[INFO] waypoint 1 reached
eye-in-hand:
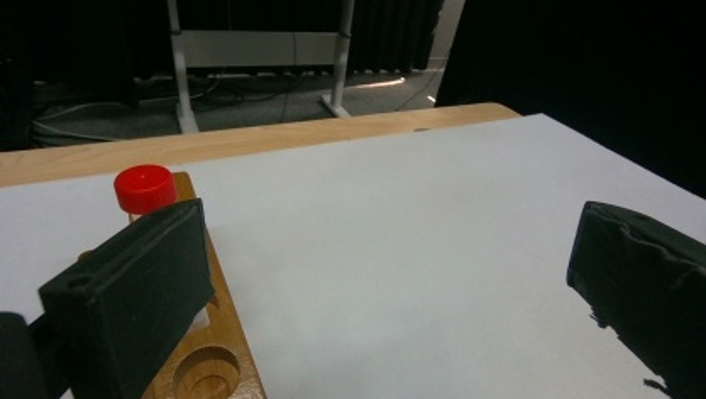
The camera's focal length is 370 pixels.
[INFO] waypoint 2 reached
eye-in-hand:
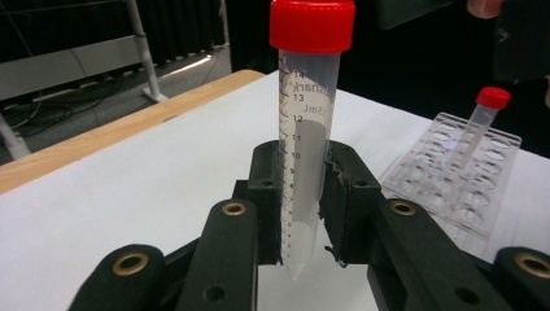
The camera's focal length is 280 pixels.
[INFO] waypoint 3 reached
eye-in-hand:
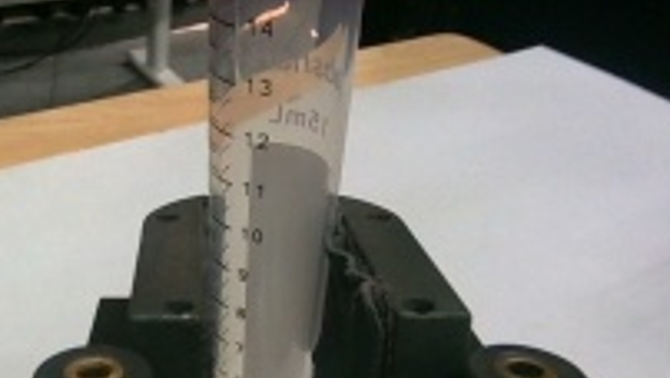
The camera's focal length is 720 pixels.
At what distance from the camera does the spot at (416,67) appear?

67.9 cm.

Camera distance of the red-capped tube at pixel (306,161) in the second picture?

7.8 cm.

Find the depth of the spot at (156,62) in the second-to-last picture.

216.8 cm.

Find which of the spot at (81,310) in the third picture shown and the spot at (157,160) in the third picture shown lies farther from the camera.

The spot at (157,160) in the third picture shown.

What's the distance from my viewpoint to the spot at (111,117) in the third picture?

51.7 cm.

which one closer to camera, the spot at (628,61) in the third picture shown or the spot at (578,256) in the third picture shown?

The spot at (578,256) in the third picture shown.

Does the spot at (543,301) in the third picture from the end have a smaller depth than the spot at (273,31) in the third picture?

Nope.

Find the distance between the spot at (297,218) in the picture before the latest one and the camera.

9.6 cm.

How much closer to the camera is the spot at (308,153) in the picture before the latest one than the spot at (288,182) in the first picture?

30.1 cm.

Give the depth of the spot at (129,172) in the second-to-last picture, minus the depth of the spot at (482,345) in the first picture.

8.1 cm.

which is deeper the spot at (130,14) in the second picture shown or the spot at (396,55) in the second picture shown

The spot at (130,14) in the second picture shown.

